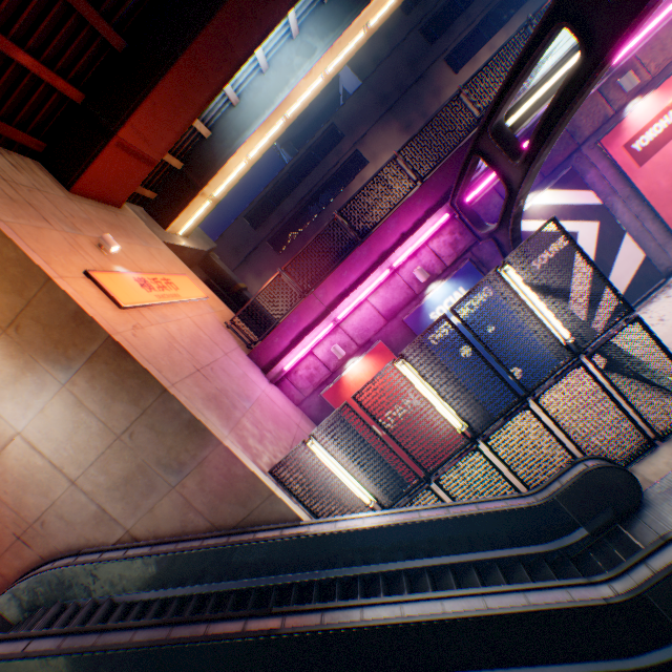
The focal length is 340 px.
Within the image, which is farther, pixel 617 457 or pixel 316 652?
pixel 617 457

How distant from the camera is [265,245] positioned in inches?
1204

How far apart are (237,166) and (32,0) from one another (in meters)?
8.36

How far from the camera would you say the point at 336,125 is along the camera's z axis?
94.3ft

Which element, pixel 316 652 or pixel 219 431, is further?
pixel 219 431

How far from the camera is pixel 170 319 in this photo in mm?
8742

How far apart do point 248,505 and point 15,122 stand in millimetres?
11199

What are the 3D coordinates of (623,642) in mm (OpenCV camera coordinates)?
(3693, 3936, 4320)

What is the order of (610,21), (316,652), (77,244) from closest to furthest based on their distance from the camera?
(610,21) < (316,652) < (77,244)

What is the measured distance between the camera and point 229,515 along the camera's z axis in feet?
23.1

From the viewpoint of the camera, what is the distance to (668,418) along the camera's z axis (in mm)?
6523

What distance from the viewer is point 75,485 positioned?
7094 mm

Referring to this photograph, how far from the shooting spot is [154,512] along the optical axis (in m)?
7.11

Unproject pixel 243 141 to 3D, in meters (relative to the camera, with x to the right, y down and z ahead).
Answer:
(-3.94, -8.27, 14.26)

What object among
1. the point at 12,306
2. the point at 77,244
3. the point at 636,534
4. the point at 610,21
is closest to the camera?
the point at 610,21

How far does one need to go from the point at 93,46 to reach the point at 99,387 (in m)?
8.78

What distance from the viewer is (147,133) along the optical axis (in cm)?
999

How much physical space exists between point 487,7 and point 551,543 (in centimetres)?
3741

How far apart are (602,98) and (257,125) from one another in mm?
11911

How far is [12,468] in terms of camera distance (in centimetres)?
709

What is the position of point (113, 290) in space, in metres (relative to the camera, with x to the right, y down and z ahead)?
(-4.97, -1.02, 7.52)

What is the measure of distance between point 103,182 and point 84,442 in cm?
780

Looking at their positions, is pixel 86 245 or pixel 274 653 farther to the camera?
pixel 86 245
